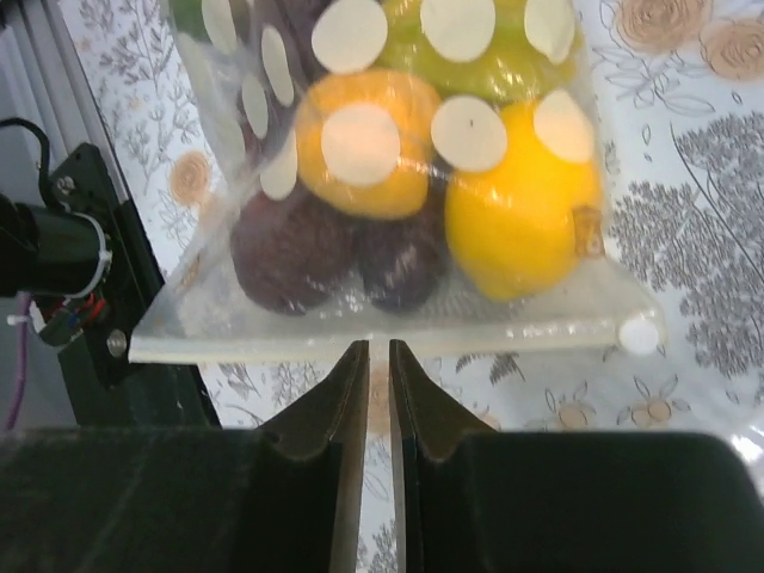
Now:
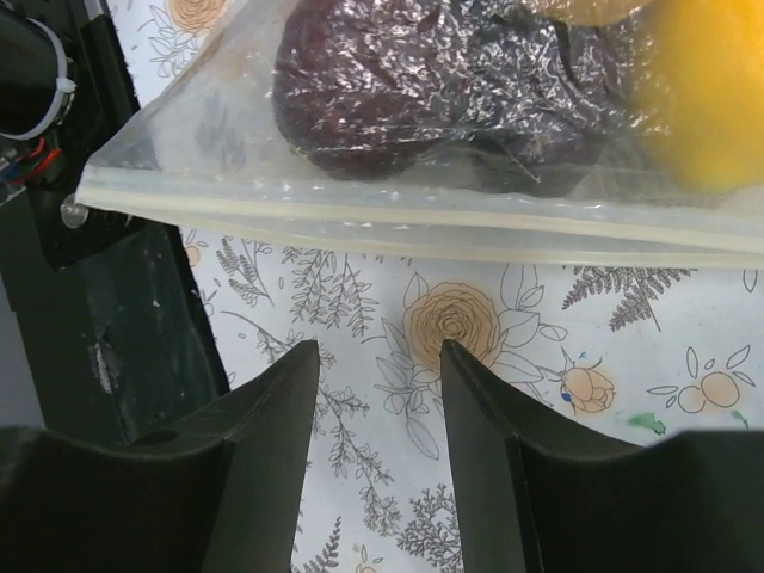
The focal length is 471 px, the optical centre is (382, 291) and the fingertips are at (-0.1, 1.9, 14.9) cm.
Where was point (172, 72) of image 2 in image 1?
[176, 235]
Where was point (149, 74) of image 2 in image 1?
[161, 238]
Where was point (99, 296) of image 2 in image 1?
[139, 405]
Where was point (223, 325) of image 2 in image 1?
[227, 416]
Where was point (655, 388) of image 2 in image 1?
[529, 421]
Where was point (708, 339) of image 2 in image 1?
[557, 381]
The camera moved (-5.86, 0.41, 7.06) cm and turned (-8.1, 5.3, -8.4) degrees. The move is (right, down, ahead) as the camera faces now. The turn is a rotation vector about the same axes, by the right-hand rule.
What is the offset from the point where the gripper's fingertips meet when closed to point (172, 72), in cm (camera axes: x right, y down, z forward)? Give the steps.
Same point in image 1: (176, 235)
Lens distortion: small
Corrected for the turn = (176, 235) rotated by (8.1, -5.3, 8.4) degrees = (130, 126)
Disparity in y = 126 - 72 = 54 px
Pixels from centre = 126 - 291 = -165 px
Depth = (focal length * move down - pixels from centre * move ahead) / disparity = (471 * 0.41 - (-165) * 7.06) / 54 = (193.11 - (-1164.9)) / 54 = 1358.01 / 54 = 25.1 cm
Right of the camera: about -11.3 cm
Down from the camera: about -11.8 cm
Offset = (right, down, depth) - fingertips = (-11.3, -11.8, 25.1) - (-0.1, 1.9, 14.9) = (-11.2, -13.7, 10.2) cm
Between the fingers? no
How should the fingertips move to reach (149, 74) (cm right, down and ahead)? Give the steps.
Same point in image 1: (161, 238)
Lens distortion: small
Corrected for the turn = (161, 238) rotated by (8.1, -5.3, 8.4) degrees = (113, 127)
Disparity in y = 127 - 74 = 53 px
Pixels from centre = 127 - 291 = -164 px
Depth = (focal length * move down - pixels from centre * move ahead) / disparity = (471 * 0.41 - (-164) * 7.06) / 53 = (193.11 - (-1157.84)) / 53 = 1350.95 / 53 = 25.5 cm
Right of the camera: about -12.8 cm
Down from the camera: about -11.9 cm
Offset = (right, down, depth) - fingertips = (-12.8, -11.9, 25.5) - (-0.1, 1.9, 14.9) = (-12.7, -13.8, 10.6) cm
Between the fingers? no
